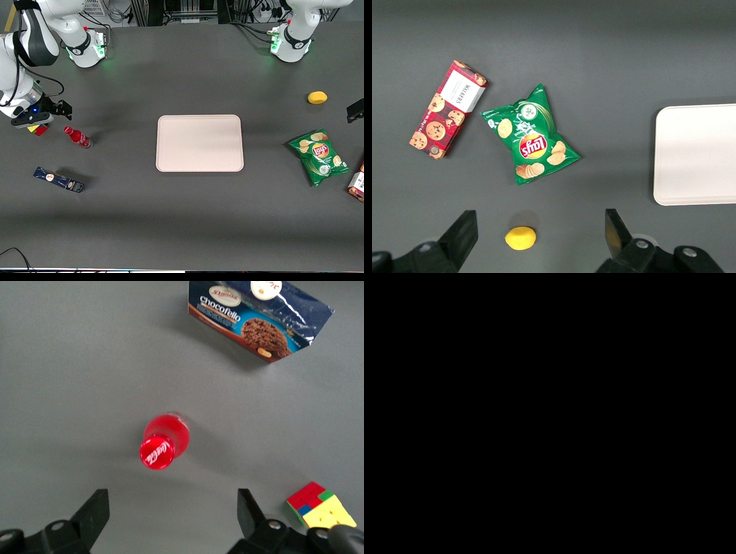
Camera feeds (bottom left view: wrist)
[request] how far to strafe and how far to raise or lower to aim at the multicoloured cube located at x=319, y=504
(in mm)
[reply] right by 203 millimeters, then down by 91 millimeters
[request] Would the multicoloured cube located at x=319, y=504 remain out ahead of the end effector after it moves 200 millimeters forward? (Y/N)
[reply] N
